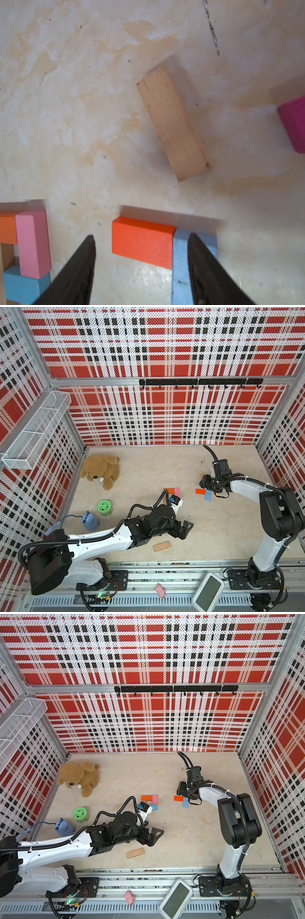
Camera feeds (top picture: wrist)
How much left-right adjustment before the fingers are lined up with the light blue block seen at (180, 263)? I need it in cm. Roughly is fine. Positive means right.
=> 3
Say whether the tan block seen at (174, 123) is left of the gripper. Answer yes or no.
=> no
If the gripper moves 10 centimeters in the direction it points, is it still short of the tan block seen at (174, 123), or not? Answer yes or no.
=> no
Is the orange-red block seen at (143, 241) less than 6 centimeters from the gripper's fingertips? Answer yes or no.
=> yes
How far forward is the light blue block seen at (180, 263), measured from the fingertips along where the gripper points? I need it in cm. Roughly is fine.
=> 1
